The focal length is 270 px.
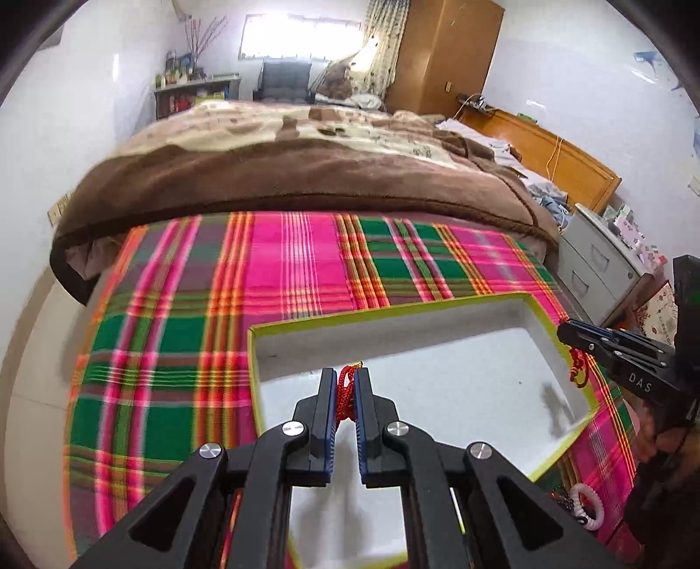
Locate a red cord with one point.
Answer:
[345, 394]

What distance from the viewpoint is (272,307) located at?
216mm

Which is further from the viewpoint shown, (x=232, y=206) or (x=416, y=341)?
(x=232, y=206)

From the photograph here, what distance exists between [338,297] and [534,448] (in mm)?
220

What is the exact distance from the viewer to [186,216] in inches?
18.72

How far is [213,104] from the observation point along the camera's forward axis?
3.467 ft

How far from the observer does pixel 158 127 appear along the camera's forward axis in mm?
605

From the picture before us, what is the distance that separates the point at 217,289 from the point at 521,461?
0.959 ft

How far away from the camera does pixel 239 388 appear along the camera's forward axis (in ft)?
0.539

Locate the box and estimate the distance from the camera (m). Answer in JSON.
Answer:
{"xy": [305, 325], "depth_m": 0.173}

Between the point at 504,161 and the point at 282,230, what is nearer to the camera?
the point at 282,230

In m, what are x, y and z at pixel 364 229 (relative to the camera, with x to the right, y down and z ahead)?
(0.021, -0.093, 0.316)

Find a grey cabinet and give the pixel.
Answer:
[600, 267]

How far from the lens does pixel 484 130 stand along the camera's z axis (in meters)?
1.529

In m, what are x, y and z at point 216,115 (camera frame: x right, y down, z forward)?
(-0.531, -0.779, 0.795)

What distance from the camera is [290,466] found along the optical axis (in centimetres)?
6.5

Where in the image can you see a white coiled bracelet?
(588, 507)

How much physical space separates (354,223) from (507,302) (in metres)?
0.201

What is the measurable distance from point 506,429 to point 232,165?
2.218ft

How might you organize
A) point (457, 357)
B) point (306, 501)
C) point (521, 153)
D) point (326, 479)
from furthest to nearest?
point (521, 153) → point (457, 357) → point (306, 501) → point (326, 479)

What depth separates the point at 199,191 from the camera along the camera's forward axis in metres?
0.474
